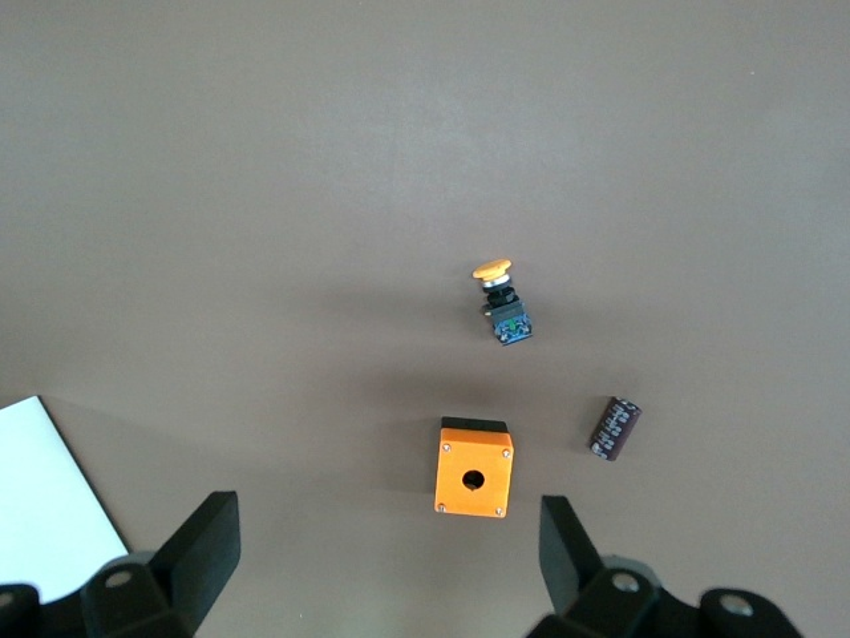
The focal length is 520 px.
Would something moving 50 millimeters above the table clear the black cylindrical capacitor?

yes

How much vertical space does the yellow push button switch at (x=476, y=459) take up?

about 63 millimeters

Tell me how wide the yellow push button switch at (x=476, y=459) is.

about 70 millimeters

